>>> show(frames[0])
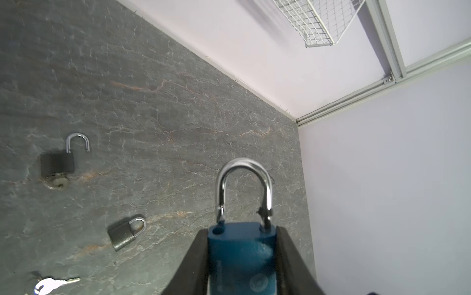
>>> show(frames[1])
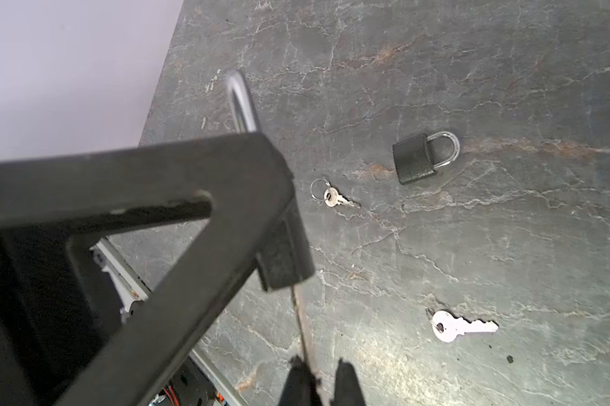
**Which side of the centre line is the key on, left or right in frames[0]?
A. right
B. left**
B.

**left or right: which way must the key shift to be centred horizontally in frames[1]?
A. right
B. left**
B.

